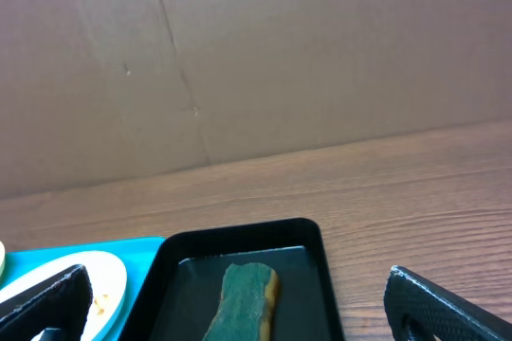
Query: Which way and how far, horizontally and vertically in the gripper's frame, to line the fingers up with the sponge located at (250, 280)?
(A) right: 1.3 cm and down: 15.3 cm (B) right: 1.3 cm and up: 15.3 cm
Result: A
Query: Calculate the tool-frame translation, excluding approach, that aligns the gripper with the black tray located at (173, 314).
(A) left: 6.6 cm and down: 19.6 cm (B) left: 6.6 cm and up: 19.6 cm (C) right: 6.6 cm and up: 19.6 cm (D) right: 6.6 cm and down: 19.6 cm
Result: A
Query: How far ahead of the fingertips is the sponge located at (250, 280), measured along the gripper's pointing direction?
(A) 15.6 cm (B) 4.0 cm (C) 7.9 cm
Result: A
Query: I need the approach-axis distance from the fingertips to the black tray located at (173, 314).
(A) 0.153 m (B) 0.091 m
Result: A
